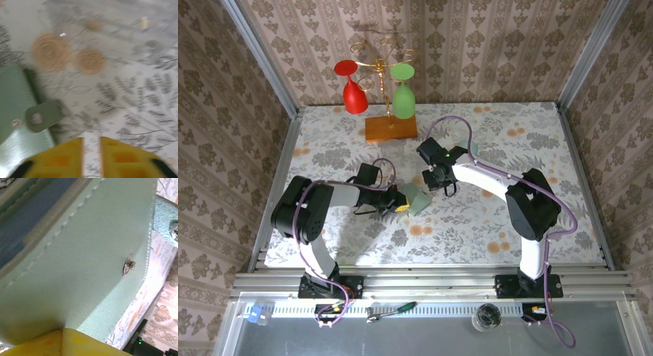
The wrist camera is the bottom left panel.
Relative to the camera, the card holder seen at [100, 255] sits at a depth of 3.1 in.
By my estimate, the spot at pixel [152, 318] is 31.9 in from the camera.
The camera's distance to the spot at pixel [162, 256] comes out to 16.2 in.
